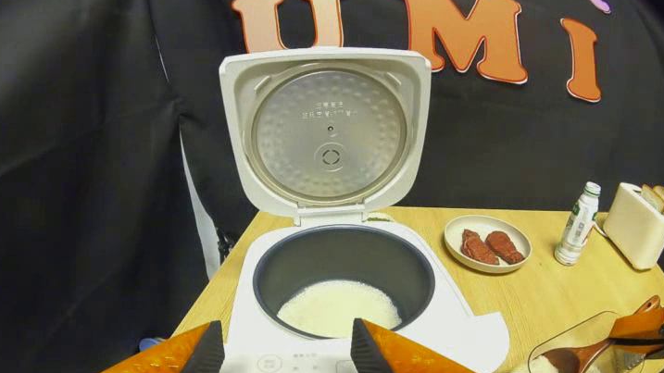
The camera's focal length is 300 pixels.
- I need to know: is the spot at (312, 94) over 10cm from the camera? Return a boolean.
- true
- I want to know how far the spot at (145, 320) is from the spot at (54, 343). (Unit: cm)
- Somewhere around 39.9cm.
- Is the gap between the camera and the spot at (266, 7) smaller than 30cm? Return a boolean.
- false
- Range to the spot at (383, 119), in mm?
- Around 354mm.
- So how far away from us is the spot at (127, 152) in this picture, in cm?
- It's 67.2cm away.
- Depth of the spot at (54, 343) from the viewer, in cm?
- 34.6cm, roughly.
